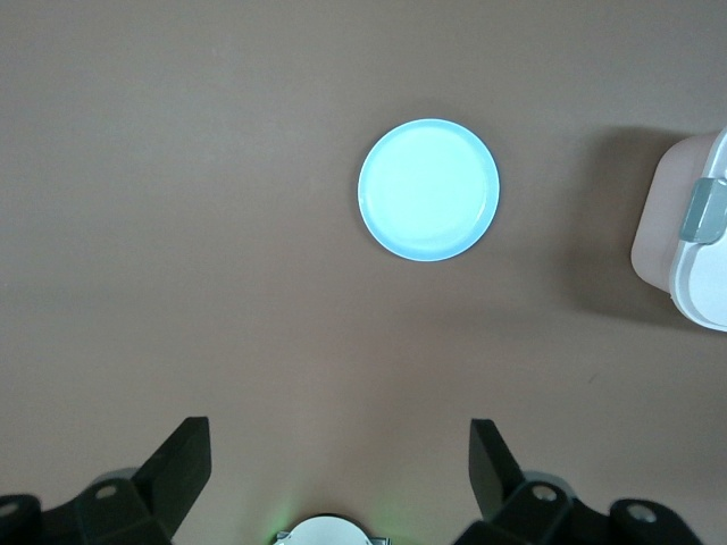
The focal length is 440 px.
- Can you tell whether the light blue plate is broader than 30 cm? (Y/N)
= N
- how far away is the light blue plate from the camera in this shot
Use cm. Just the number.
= 58.7
